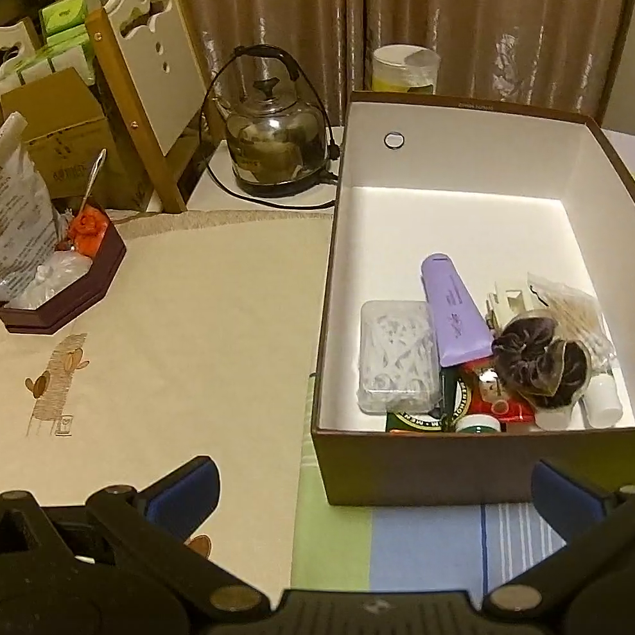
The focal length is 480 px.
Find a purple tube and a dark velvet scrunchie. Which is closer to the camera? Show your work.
Purple tube: pixel (453, 315), depth ≈ 36.5 cm
Dark velvet scrunchie: pixel (543, 363), depth ≈ 29.3 cm
Comparison: 29.3 < 36.5
Answer: dark velvet scrunchie
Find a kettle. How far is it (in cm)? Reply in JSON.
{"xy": [273, 129], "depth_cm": 91.4}
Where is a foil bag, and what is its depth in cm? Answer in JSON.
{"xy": [10, 219], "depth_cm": 69.6}
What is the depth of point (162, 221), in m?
0.88
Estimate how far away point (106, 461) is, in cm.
59.0
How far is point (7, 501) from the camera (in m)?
0.07
